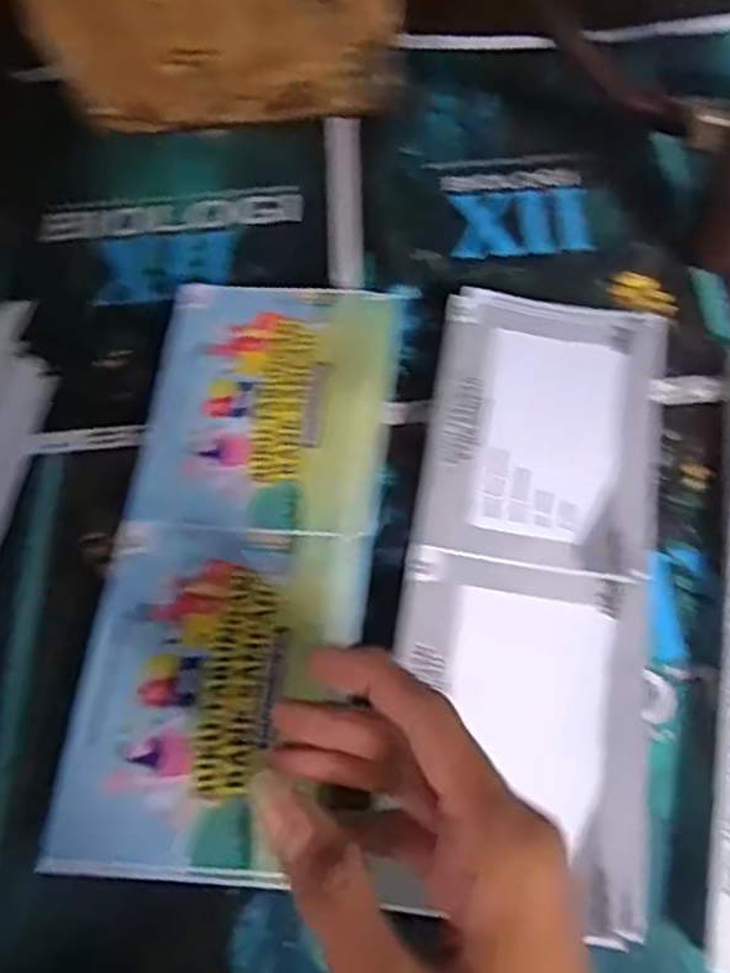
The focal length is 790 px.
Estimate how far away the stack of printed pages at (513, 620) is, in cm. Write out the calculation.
Opposite edges: (606, 309), (589, 943)
True size ≈ 31.1 cm
Size in the image = √((606 - 589)² + (943 - 309)²) = 634 px
Depth = focal length · true size / size in the image = 790 · 31.1 / 634 = 38.8 cm
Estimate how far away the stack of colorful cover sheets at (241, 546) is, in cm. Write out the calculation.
Opposite edges: (314, 288), (162, 880)
True size ≈ 31.0 cm
Size in the image = √((314 - 162)² + (880 - 288)²) = 611 px
Depth = focal length · true size / size in the image = 790 · 31.0 / 611 = 40.1 cm
